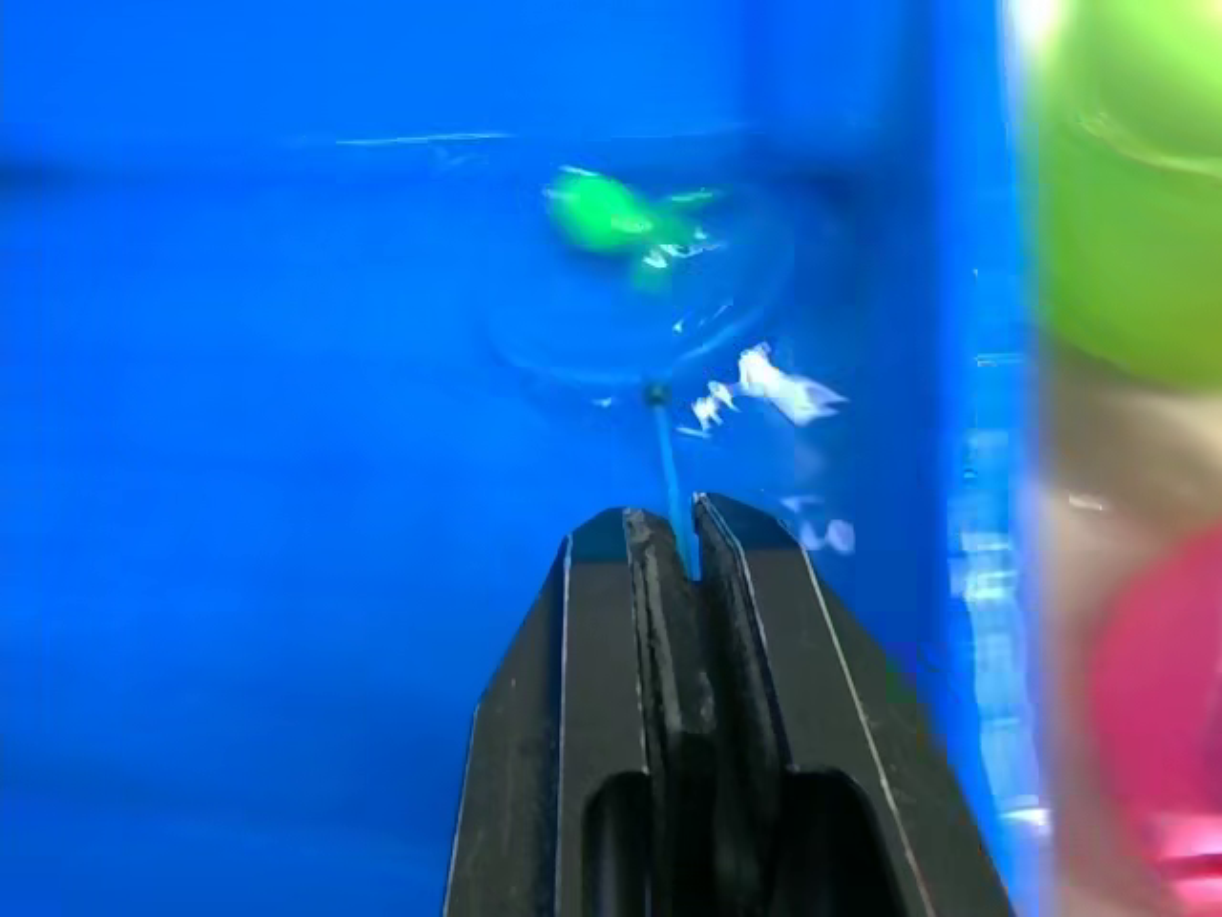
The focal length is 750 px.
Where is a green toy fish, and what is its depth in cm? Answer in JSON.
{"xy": [600, 214], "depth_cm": 18.1}
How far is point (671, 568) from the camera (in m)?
0.076
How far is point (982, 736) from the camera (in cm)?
7.8
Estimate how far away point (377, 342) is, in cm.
18.6
